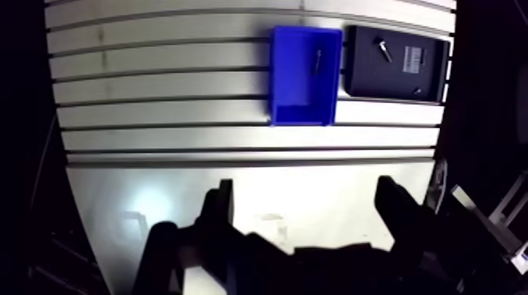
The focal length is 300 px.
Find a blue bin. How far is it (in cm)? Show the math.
Position in the image: (292, 87)
Endpoints: (269, 75), (339, 77)
Size in pixels = √((339 - 269)² + (77 - 75)²) = 70 px
Physical size ≈ 10.8 cm
Depth = focal length · physical size / size in pixels = 300 · 10.8 / 70 = 46.3 cm
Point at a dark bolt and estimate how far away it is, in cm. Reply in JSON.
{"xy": [317, 60], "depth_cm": 48.9}
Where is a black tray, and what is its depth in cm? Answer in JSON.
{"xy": [397, 78], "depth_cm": 51.0}
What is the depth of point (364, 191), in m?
0.603
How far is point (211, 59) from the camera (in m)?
0.487
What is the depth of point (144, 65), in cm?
48.3
